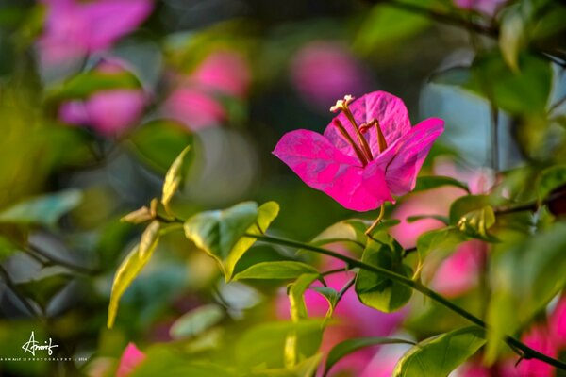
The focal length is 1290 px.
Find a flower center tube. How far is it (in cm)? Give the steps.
Pixel: (357, 131)
Opposite edges: (340, 100), (368, 161)
Size in the image = √((368 − 340)² + (161 − 100)²) = 67 px
True size ≈ 1.8 cm
Depth = focal length × true size ÷ size in the image = 1290 × 1.8 ÷ 67 = 34.7 cm
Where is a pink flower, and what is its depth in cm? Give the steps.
Pixel: (361, 152)
Opposite edges: (290, 167), (441, 133)
Size in the image = √((441 − 290)² + (167 − 133)²) = 155 px
True size ≈ 4.0 cm
Depth = focal length × true size ÷ size in the image = 1290 × 4.0 ÷ 155 = 33.3 cm
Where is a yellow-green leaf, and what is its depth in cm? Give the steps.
Pixel: (174, 178)
Opposite edges: (165, 209), (187, 146)
Size in the image = √((187 − 165)² + (209 − 146)²) = 67 px
True size ≈ 1.7 cm
Depth = focal length × true size ÷ size in the image = 1290 × 1.7 ÷ 67 = 32.7 cm
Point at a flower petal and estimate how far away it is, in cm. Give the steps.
Pixel: (333, 171)
Opposite edges: (280, 139), (390, 200)
Size in the image = √((390 − 280)² + (200 − 139)²) = 126 px
True size ≈ 3.2 cm
Depth = focal length × true size ÷ size in the image = 1290 × 3.2 ÷ 126 = 32.8 cm
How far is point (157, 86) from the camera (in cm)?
58.5
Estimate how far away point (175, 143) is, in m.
0.496
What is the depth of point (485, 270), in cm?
42.1
